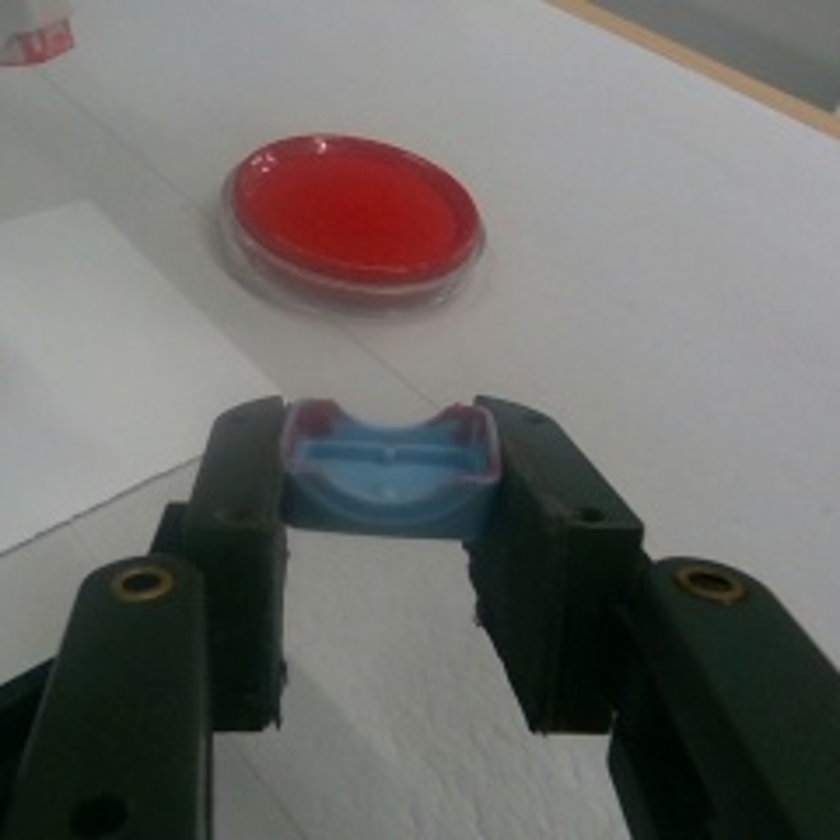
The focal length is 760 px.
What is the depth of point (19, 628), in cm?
14.0
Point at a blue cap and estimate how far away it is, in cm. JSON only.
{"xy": [383, 474], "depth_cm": 8.0}
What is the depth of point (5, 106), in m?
0.27
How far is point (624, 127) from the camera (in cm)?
32.7
